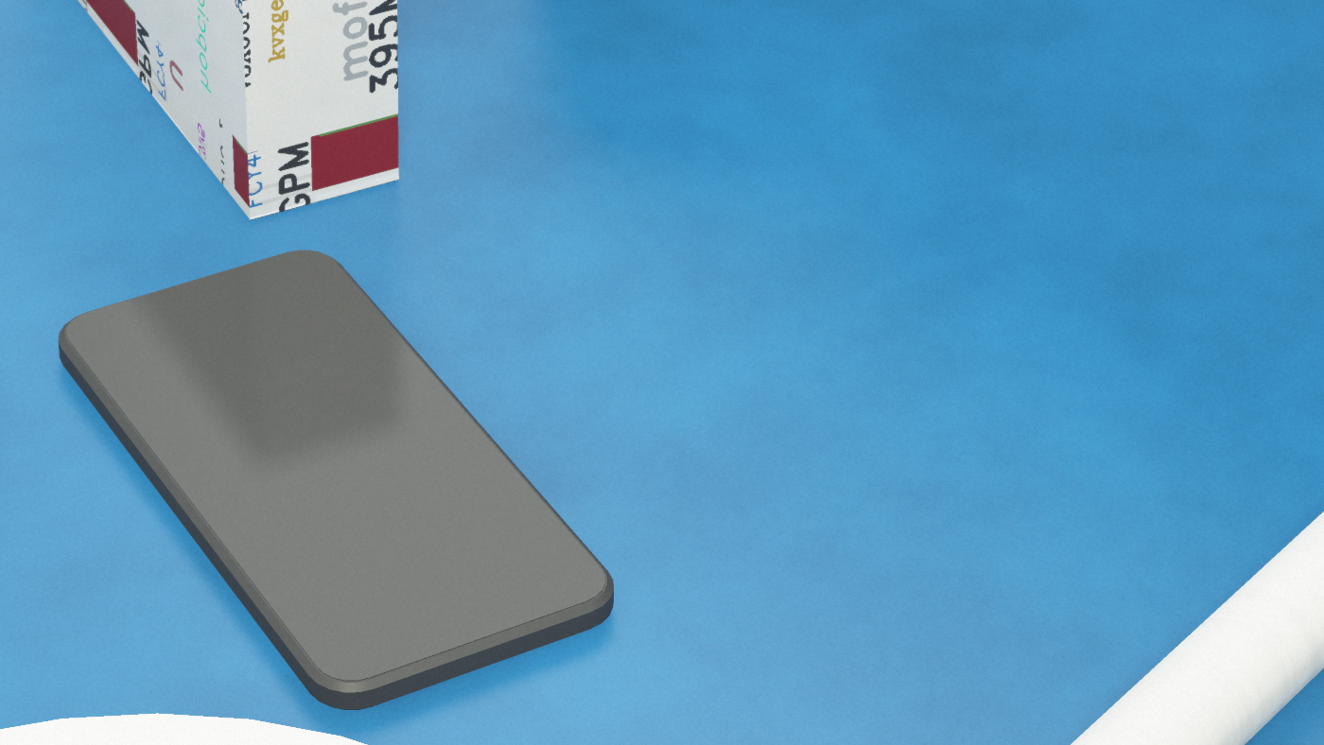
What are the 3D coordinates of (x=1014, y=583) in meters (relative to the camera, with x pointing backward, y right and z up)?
(-0.891, 0.080, -0.048)

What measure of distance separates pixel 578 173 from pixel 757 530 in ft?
0.493

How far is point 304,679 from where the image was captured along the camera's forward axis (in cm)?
85.2

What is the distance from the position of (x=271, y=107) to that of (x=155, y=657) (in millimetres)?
174

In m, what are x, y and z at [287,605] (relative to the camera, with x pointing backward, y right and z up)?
(-0.865, -0.083, -0.051)

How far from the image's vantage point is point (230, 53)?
38.32 inches

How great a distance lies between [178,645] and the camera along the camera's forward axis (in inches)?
34.07

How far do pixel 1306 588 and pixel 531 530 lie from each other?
173mm

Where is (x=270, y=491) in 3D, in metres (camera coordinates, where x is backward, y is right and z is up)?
(-0.896, -0.089, -0.027)

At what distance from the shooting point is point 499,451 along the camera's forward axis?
91.1 centimetres

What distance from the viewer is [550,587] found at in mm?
872

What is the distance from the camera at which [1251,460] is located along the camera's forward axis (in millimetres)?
930

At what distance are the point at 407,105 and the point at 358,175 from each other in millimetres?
43

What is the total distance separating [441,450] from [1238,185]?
0.788 ft

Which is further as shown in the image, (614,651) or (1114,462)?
(1114,462)

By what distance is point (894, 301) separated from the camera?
977mm

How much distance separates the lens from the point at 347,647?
2.802 feet

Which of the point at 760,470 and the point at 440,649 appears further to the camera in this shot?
the point at 760,470

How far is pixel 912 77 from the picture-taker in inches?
41.70

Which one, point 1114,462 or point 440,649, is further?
point 1114,462

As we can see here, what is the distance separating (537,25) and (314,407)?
0.190 m
